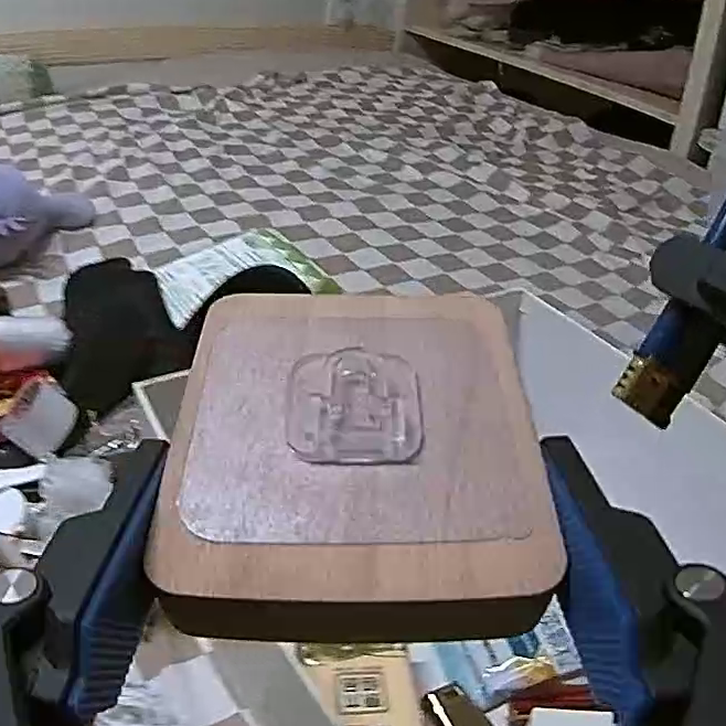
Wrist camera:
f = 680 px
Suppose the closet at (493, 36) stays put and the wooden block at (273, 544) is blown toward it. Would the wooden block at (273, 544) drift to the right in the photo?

yes

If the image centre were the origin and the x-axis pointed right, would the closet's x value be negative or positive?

positive

